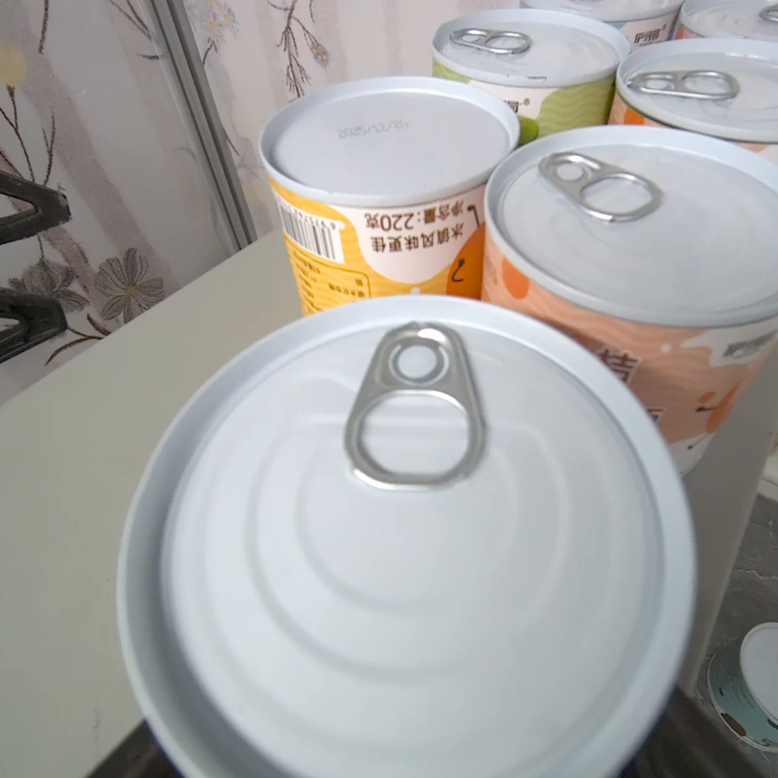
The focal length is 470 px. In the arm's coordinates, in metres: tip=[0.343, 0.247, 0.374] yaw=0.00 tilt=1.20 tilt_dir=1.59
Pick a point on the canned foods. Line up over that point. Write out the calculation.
Canned foods: at (409, 552)
Going straight down, the gripper lands at: (417, 671)
Offset right in the picture ≈ 0.001 m
Offset up in the picture ≈ 0.003 m
Picture right, in the arm's axes = (cos(yaw), sin(yaw)) = (cos(0.00), sin(0.00)) = (1.000, 0.000)
Picture up, in the arm's axes = (-sin(yaw), cos(yaw)) = (0.000, 1.000)
Move = offset right × picture right + offset up × picture up = 0.001 × (1.000, 0.000) + 0.003 × (0.000, 1.000) = (0.001, 0.003) m
Target = tip + move = (0.343, 0.247) + (0.001, 0.003) = (0.344, 0.250) m
Distance to move = √(0.001² + 0.003²) = 0.003 m
Lined up before the move (within 0.02 m)? 0.003 < 0.02, so yes
